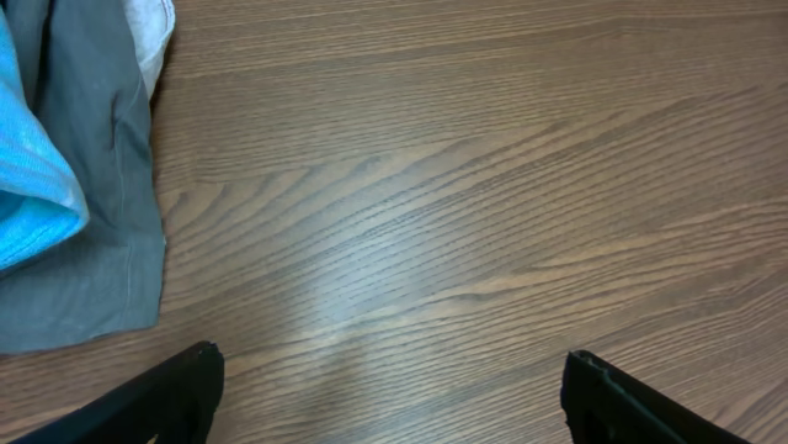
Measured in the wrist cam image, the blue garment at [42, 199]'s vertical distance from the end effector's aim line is 0.5 inches up.
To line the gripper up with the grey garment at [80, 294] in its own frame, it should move 6.6 inches left and 2.2 inches down.
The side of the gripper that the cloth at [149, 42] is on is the left.
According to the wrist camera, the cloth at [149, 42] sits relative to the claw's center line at 2.5 inches up.
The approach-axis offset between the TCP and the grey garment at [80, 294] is 4.1 inches.
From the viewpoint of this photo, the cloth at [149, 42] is 10.7 inches away.
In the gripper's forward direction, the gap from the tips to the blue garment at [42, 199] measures 2.9 inches.
